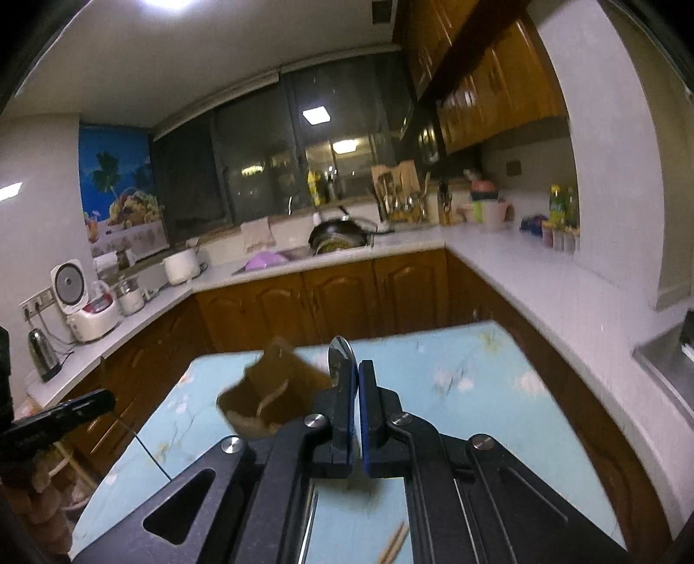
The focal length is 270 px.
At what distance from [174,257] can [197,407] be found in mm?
1395

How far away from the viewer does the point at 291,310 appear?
50.65 inches

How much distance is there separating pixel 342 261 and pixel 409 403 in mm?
872

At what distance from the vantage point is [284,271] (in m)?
1.22

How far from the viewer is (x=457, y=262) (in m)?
0.97

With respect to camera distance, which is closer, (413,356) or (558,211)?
(413,356)

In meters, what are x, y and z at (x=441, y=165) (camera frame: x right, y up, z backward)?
(0.587, 0.865, -1.536)

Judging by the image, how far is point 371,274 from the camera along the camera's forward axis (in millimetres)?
1183

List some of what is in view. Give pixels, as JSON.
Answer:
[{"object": "brown holder", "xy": [269, 390]}, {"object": "small spoon", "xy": [341, 355]}]

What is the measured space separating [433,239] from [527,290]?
689 millimetres

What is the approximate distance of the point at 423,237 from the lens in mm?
1212

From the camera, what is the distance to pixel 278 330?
1.34 meters

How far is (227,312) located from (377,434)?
1444mm

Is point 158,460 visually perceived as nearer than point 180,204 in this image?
Yes

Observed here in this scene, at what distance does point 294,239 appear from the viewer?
1724 millimetres

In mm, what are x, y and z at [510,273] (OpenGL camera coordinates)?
(421, 62, -621)

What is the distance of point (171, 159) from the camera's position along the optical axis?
160.6 cm

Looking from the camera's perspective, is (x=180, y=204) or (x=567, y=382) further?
(x=180, y=204)
